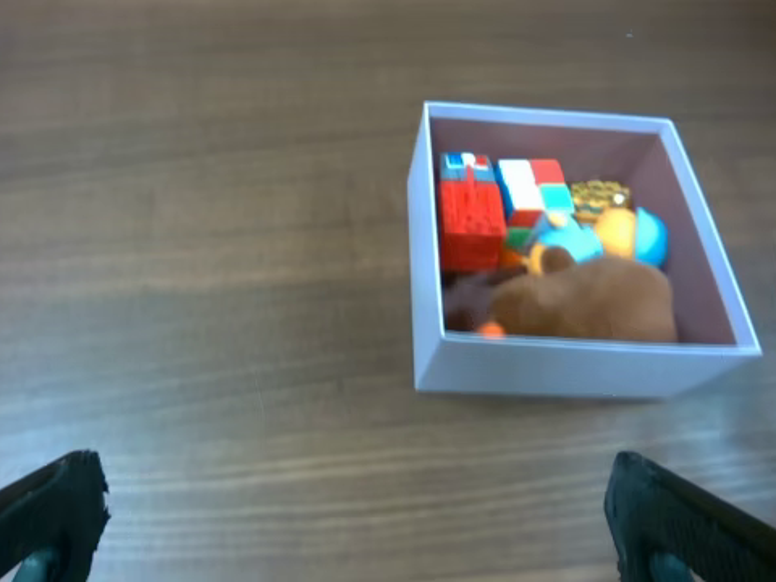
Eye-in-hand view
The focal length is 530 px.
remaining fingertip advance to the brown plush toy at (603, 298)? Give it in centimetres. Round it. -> 21 cm.
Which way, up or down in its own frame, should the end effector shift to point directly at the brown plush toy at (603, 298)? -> Down.
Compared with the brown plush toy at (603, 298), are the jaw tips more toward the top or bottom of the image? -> Bottom.
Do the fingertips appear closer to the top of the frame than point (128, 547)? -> Yes.
